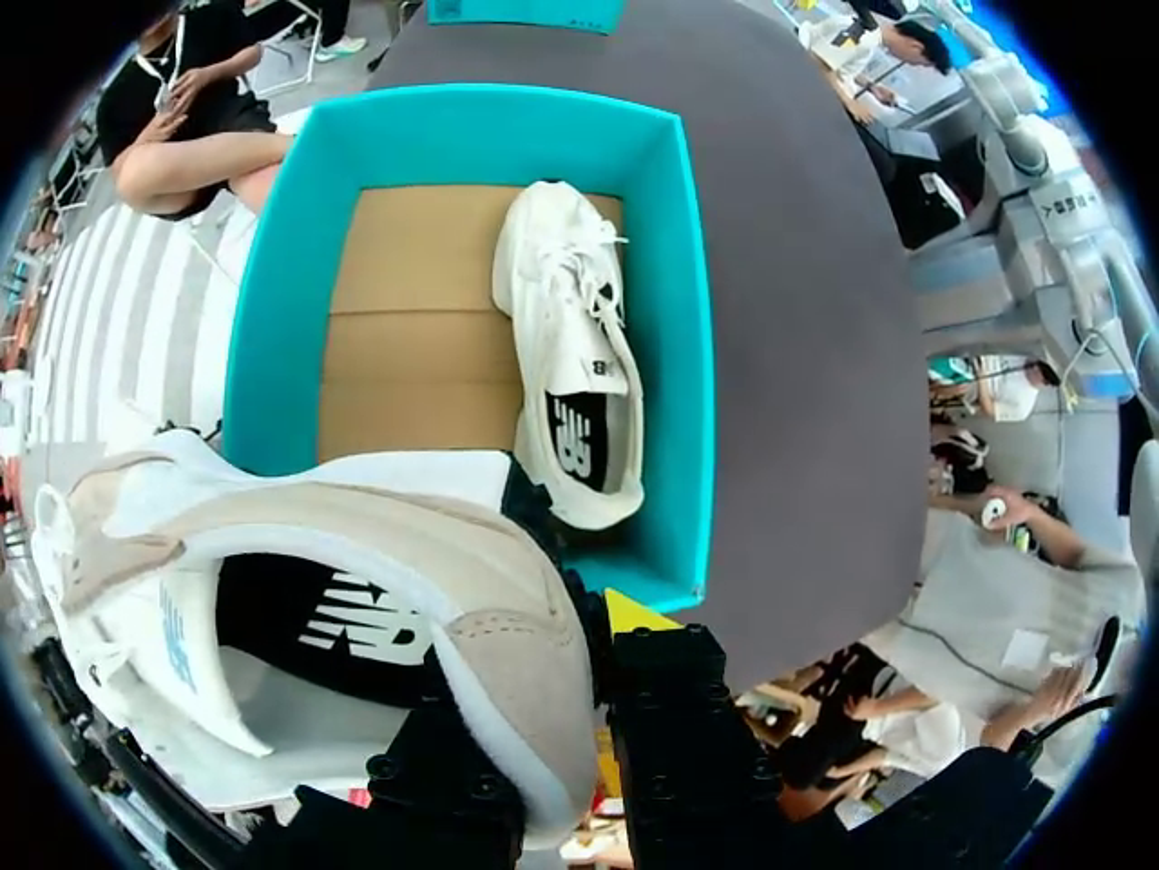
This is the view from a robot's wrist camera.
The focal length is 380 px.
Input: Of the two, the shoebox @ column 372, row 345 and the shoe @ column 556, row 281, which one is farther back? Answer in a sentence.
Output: The shoebox lies farther out.
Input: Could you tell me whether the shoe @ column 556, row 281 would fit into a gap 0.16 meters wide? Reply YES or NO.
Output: YES
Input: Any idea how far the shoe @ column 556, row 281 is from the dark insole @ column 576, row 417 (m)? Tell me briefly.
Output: Best guess: 0.105 meters.
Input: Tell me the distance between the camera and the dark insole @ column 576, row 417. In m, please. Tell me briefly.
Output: 0.297 meters or so.
